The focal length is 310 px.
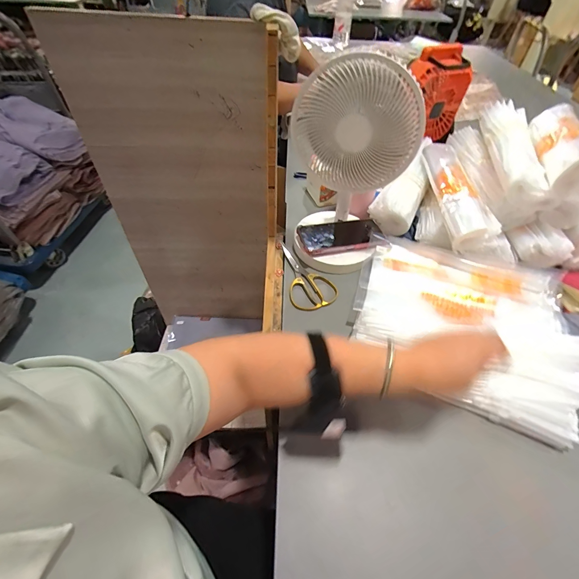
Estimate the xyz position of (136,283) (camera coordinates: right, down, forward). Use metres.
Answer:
(-0.719, -0.028, 1.468)

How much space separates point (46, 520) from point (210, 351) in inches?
6.93

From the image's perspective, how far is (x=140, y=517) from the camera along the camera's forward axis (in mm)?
195

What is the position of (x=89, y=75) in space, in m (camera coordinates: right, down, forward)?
(-0.341, -0.366, 0.532)

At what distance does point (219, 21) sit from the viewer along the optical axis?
43.0 centimetres

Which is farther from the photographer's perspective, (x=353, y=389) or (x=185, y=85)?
(x=185, y=85)

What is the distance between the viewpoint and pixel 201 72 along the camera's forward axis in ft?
1.596

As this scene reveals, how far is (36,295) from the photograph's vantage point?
1446mm

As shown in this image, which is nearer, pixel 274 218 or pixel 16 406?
pixel 16 406

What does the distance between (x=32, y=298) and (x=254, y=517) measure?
149.1 centimetres

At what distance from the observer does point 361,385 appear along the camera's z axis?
1.088 ft

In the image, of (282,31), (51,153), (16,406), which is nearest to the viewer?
(16,406)

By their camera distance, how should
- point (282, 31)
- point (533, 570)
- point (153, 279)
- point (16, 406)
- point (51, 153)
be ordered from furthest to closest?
point (51, 153) > point (153, 279) > point (282, 31) > point (533, 570) > point (16, 406)

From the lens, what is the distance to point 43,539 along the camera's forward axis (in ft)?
0.500

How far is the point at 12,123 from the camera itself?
4.628 feet

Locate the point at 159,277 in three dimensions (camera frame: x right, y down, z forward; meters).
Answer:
(-0.356, -0.034, 0.853)

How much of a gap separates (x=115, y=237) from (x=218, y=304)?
1079mm

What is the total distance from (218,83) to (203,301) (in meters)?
0.571

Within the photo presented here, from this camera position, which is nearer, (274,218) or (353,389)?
(353,389)

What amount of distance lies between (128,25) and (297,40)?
245 mm

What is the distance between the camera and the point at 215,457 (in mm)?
896

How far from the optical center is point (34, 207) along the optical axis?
4.309 feet

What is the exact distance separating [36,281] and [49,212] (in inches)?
14.93
